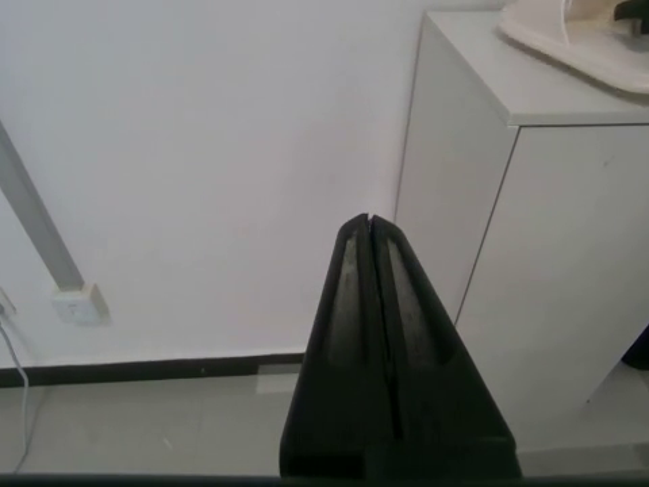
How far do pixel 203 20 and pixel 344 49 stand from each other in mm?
174

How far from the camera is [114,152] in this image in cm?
64.2

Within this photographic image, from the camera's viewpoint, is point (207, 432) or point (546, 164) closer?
point (546, 164)

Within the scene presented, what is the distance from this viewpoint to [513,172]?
0.339m

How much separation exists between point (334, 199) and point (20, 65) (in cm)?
45.0

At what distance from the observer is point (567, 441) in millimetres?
778

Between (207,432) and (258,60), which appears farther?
(207,432)

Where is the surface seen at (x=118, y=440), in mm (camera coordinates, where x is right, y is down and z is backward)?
(-427, 409, -919)

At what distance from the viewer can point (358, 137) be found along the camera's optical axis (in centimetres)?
64.6

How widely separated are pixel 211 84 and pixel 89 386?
0.773m

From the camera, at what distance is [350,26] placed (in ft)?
1.806

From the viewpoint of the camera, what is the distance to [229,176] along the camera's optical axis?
26.69 inches

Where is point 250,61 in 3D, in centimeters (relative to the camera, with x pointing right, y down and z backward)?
(-9.3, -23.2, -57.0)

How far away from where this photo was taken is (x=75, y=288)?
800 mm

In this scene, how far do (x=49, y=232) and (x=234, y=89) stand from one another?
390 mm

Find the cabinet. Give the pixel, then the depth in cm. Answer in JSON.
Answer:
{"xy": [579, 244], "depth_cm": 40.6}

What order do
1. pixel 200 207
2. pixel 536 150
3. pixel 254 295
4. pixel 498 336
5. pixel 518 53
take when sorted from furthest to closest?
pixel 254 295 → pixel 200 207 → pixel 498 336 → pixel 518 53 → pixel 536 150

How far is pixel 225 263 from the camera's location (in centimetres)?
79.3
